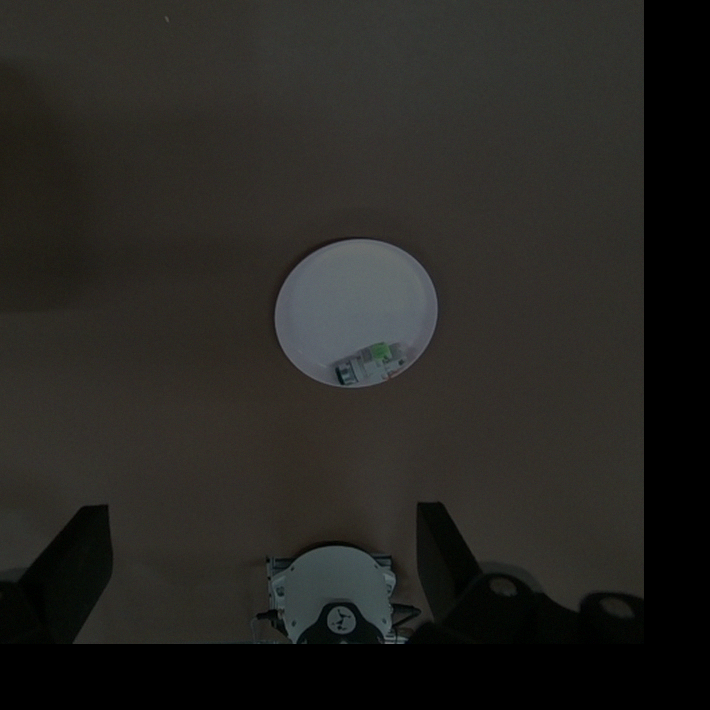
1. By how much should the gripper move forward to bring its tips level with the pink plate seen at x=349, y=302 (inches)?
The pink plate seen at x=349, y=302 lies ahead of the gripper tips, along the gripper axis, by 17.1 inches.
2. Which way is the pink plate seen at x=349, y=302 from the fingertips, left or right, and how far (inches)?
To line the gripper up with the pink plate seen at x=349, y=302, it needs to move 2.9 inches right.
